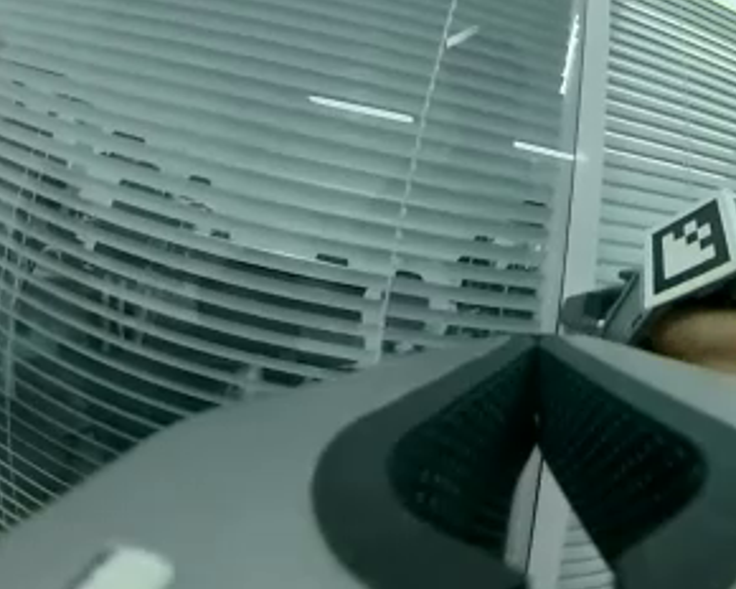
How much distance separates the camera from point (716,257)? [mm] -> Around 142 mm.
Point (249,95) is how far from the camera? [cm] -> Around 36.0 cm.
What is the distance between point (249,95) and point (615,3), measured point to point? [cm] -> Around 44.9 cm.
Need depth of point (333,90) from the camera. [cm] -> Around 35.2 cm.
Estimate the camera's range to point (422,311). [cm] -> Around 36.0 cm.
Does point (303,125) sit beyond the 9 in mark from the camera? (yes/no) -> Yes.
